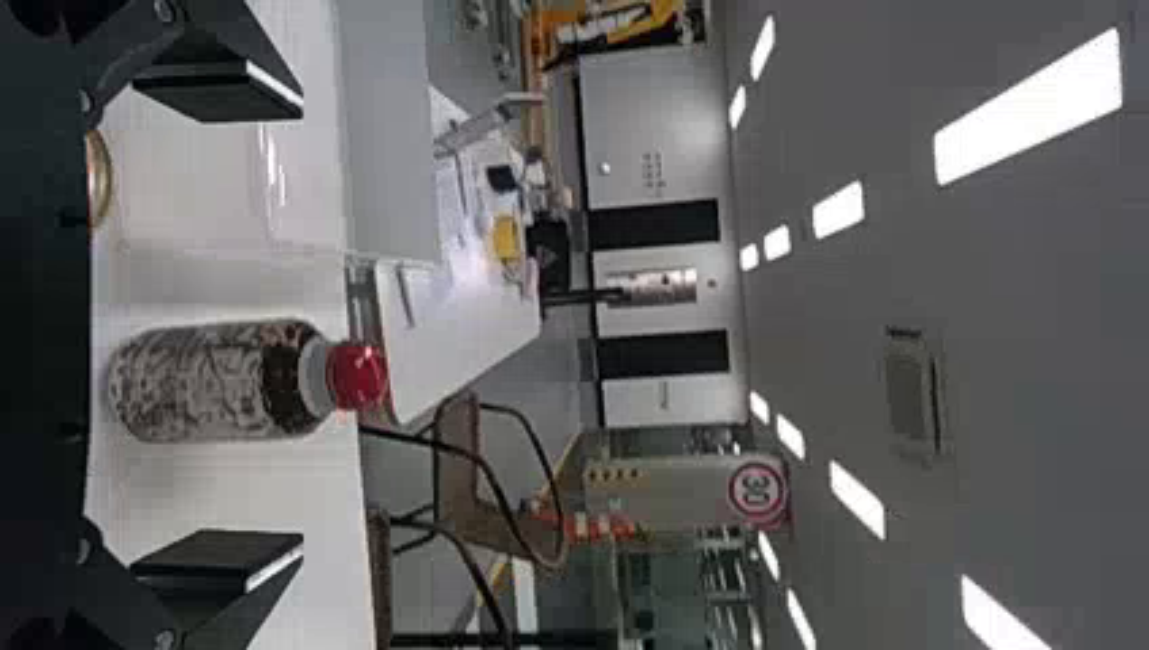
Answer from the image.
I'm wondering whether the bottle is less wide than 0.029 m. Write 1 for yes and 0 for no. 0
Width of the cap greater than 0.06 m? Write 1 for yes and 0 for no. 0
Okay, and how long is the bottle? 0.141 m.
